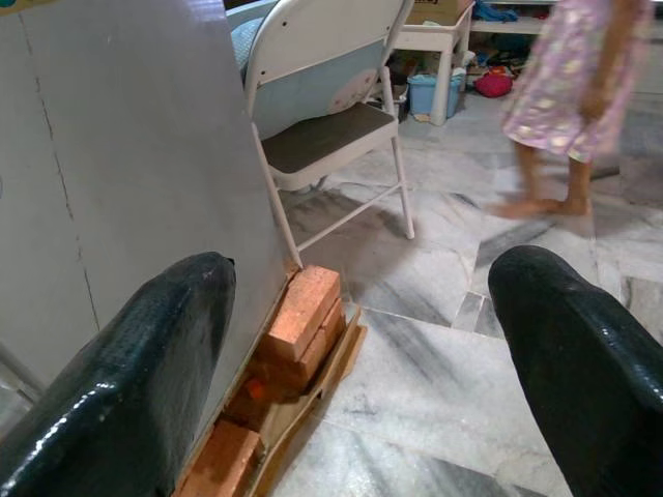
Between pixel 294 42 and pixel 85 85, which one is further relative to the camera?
pixel 294 42

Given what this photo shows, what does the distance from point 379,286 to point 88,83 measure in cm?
88.1

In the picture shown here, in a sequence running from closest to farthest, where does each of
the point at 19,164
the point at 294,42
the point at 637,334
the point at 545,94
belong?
the point at 637,334, the point at 19,164, the point at 294,42, the point at 545,94

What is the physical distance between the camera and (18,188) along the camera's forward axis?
13.28 inches

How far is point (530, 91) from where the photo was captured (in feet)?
3.727

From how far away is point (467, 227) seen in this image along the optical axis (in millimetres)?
1307

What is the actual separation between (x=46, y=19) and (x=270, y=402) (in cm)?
77.6

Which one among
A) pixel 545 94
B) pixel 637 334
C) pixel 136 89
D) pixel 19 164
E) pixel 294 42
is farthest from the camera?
pixel 545 94

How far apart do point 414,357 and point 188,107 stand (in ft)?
2.391

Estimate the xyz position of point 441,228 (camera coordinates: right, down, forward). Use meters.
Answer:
(0.344, -0.050, 1.311)

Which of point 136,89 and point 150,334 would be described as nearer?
point 150,334

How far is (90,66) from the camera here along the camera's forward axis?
0.381m

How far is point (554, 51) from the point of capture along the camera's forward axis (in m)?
1.062

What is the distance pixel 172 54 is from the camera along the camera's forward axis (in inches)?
18.92

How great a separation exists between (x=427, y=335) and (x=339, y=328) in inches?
8.55

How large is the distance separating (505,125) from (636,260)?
20.41 inches

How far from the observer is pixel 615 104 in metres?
1.063

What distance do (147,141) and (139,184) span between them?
4.9cm

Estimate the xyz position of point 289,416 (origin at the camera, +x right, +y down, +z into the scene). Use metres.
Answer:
(-0.087, 0.360, 0.879)

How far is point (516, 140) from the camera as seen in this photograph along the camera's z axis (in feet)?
4.027

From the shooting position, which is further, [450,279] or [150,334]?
[450,279]

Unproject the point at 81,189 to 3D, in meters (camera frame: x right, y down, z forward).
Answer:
(-0.231, -0.050, 0.390)

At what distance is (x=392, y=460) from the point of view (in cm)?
81.7
